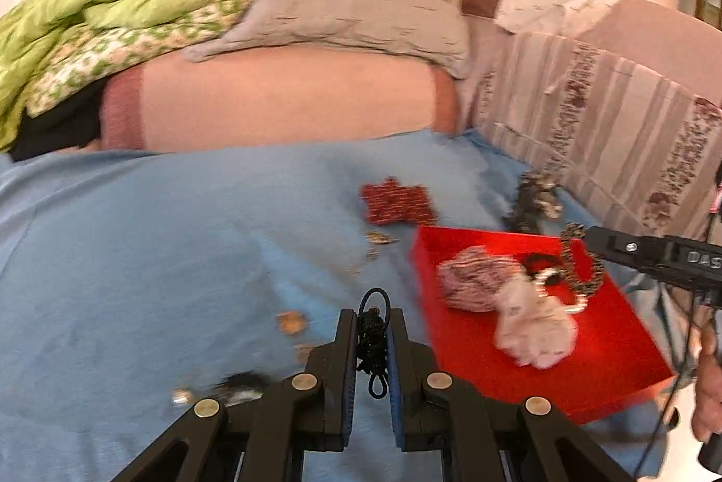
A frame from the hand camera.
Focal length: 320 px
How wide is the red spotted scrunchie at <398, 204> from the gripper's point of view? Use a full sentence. Edge to edge, the red spotted scrunchie at <398, 204> spans 8.9 centimeters.
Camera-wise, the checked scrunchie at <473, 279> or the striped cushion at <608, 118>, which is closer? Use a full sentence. Of the checked scrunchie at <473, 279> and the striped cushion at <608, 118>, the lower depth value goes to the checked scrunchie.
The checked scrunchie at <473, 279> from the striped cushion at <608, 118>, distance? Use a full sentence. The Euclidean distance from the checked scrunchie at <473, 279> to the striped cushion at <608, 118> measures 45.6 centimeters.
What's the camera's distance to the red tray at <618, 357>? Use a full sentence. In camera coordinates, the red tray at <618, 357> has a depth of 24.0 centimeters.
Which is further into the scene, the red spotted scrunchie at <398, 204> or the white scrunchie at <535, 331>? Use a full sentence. Of the red spotted scrunchie at <398, 204> and the white scrunchie at <535, 331>, the camera is farther from the red spotted scrunchie.
